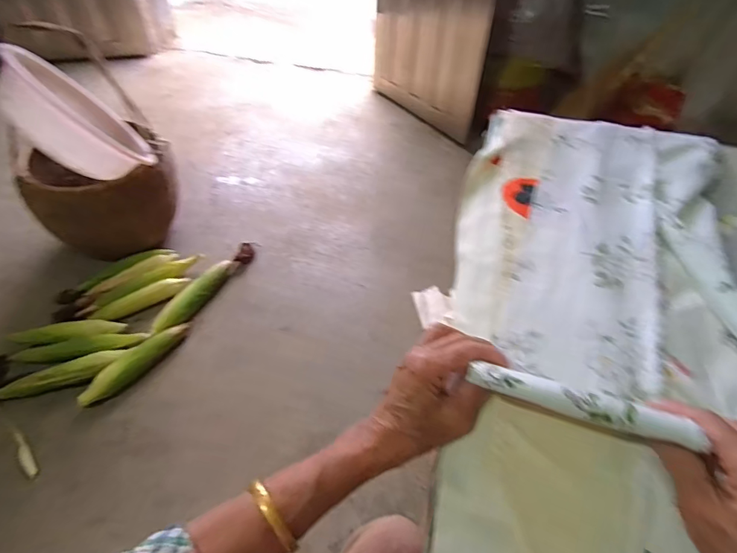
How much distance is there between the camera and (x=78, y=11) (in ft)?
6.660

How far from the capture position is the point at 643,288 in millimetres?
428

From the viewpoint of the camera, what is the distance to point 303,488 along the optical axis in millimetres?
313

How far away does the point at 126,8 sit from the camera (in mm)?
2137

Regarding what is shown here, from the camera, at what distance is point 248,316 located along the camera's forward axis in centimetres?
123.0

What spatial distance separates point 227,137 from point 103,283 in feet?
2.484

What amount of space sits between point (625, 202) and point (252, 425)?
0.932 metres

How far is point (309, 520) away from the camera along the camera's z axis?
1.057 feet

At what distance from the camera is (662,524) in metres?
0.288

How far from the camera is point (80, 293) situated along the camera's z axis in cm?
124.4

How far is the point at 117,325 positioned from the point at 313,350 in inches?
19.97

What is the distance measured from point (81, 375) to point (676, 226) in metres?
1.202

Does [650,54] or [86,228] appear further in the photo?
[650,54]

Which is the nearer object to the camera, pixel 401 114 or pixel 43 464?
pixel 43 464

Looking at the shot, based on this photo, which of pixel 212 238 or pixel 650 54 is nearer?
pixel 212 238

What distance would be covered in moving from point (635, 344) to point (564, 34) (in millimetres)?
1849

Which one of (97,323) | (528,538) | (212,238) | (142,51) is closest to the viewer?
(528,538)

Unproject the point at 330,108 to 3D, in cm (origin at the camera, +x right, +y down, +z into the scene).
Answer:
(-20.3, -88.7, 233.6)

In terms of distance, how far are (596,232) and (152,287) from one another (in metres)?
1.134

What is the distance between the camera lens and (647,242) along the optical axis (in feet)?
1.551

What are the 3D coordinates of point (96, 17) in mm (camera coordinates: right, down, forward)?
(-1273, -1208, 2061)

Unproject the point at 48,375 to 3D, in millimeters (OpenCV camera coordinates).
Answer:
(-754, 232, 1040)

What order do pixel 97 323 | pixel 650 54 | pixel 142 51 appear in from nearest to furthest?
pixel 97 323 < pixel 650 54 < pixel 142 51
